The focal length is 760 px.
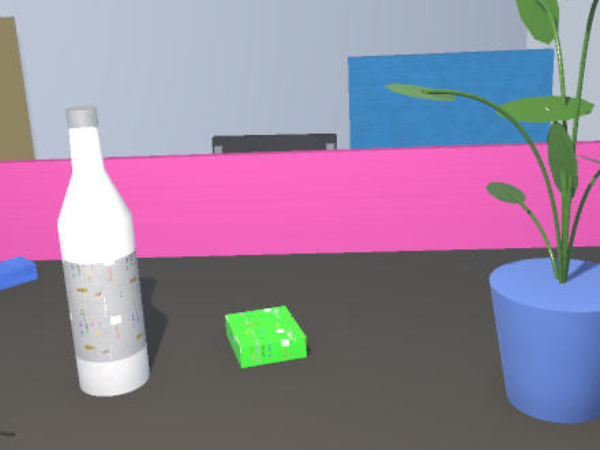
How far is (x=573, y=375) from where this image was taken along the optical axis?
2.299ft

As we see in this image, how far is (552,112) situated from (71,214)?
472 mm

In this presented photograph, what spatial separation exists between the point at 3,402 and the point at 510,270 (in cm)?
54.6

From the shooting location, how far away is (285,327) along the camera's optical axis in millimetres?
888

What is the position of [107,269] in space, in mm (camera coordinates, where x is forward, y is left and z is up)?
(771, 195, -45)

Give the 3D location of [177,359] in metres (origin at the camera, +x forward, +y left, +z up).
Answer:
(0.885, 0.142, -0.156)

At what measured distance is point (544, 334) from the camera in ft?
2.266

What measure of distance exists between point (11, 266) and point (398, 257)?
0.586 m

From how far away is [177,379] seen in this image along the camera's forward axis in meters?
0.838

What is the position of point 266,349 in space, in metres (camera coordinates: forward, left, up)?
(0.858, 0.038, -0.140)

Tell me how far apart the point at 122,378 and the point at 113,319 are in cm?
6.8

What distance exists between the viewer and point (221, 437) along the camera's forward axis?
72.8 cm

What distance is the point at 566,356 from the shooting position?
69.3 cm

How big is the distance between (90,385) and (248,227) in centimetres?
63.3

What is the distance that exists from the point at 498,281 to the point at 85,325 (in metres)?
0.420

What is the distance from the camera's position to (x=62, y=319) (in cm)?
100.6

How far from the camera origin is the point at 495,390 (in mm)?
788

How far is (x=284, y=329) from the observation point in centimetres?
88.5
